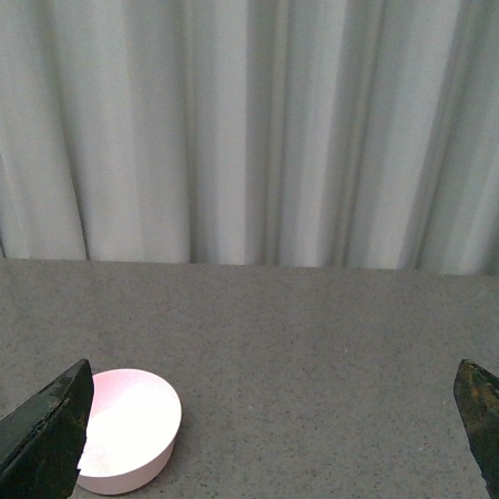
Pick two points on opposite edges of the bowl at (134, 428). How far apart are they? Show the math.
True size ≈ 11.7 cm
Opposite edges: (121, 493), (142, 371)
Size in the image = √((142 - 121)² + (493 - 371)²) = 124 px
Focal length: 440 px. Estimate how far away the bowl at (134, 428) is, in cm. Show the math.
Distance = focal length · true size / size in the image = 440 · 11.7 / 124 = 41.5 cm
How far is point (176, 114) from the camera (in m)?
0.633
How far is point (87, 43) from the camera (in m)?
0.578
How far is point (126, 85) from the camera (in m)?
0.594
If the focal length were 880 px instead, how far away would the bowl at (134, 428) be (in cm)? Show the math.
Distance = focal length · true size / size in the image = 880 · 11.7 / 124 = 83.0 cm
